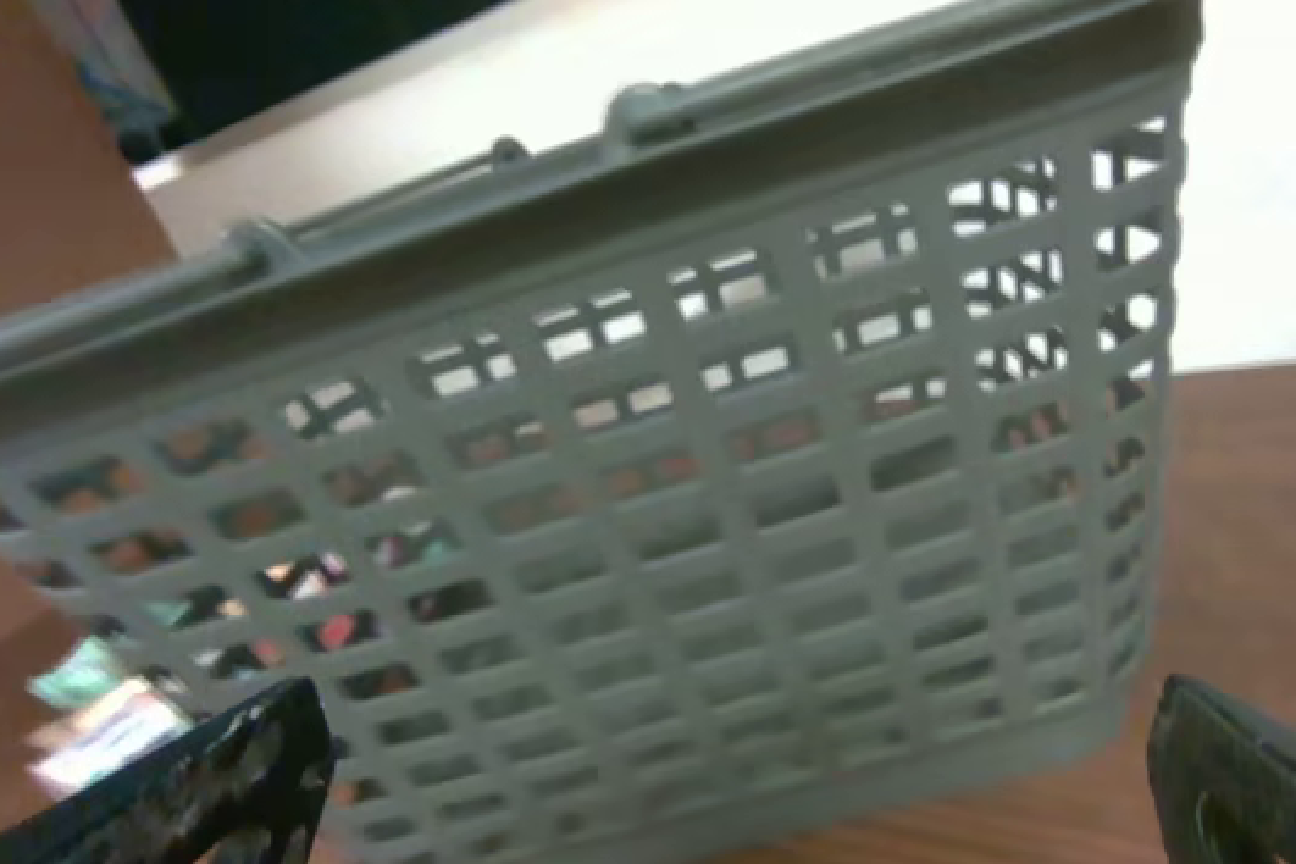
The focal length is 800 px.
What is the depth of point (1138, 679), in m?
0.344
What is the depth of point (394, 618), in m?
0.238
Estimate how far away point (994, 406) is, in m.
0.223
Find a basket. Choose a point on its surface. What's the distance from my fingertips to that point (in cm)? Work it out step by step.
Where the fingertips would meet: pixel (745, 717), depth ≈ 9.5 cm
Basket: pixel (621, 450), depth ≈ 21.4 cm
Forward = object depth - fingertip depth = 21.4 - 9.5 = 11.9 cm
Right of the fingertips ≈ -3.4 cm
Down from the fingertips ≈ -2.8 cm
Straight-line distance = sqrt(forward^2 + right^2 + down^2) = sqrt(11.9^2 + (-3.4)^2 + (-2.8)^2) = 12.7 cm
